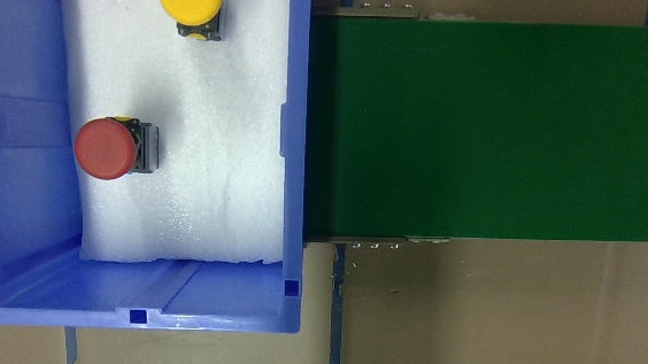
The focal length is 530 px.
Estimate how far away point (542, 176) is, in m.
0.379
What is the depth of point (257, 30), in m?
0.396
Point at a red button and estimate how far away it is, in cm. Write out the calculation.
Location: (103, 141)
Opposite edges: (83, 126), (127, 170)
Apparent size = √((127 - 83)² + (170 - 126)²) = 62 px
True size ≈ 3.8 cm
Depth = focal length · true size / apparent size = 530 · 3.8 / 62 = 32.5 cm
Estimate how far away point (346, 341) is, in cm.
48.2
